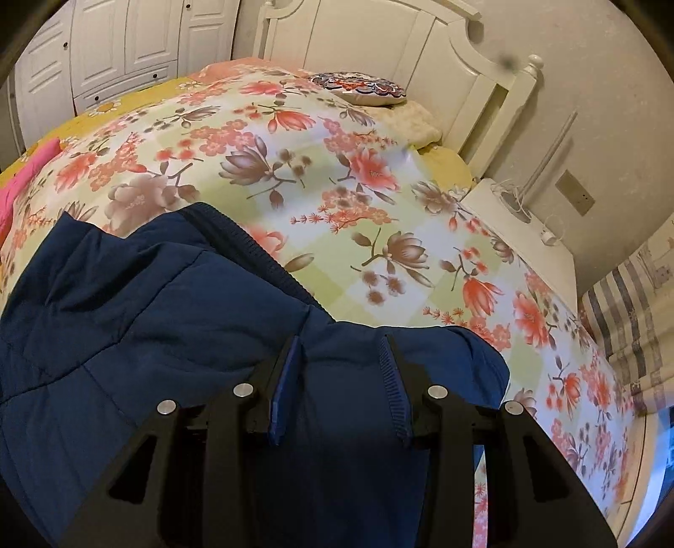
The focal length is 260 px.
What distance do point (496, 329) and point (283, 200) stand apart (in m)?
0.264

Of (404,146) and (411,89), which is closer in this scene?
(404,146)

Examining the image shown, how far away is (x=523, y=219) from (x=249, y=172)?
35.19 inches

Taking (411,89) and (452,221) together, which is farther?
(411,89)

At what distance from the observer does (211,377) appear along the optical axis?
102 mm

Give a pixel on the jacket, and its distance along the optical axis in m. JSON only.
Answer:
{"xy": [168, 320], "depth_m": 0.110}

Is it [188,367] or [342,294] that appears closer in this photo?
[188,367]

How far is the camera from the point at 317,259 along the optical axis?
0.756ft

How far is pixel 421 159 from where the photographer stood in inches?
15.16

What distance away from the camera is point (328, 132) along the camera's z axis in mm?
299

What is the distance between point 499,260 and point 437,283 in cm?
13.4

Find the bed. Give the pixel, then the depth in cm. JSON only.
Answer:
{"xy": [379, 236], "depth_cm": 26.8}

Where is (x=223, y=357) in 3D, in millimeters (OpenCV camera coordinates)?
(-55, 38, 109)

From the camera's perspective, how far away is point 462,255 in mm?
288

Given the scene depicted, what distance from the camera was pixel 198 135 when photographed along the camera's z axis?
0.731 feet

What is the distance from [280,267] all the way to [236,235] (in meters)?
0.035

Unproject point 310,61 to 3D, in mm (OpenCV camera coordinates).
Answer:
(-146, -1104, 974)

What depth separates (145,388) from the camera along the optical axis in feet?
0.298

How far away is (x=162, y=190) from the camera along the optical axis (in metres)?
0.185
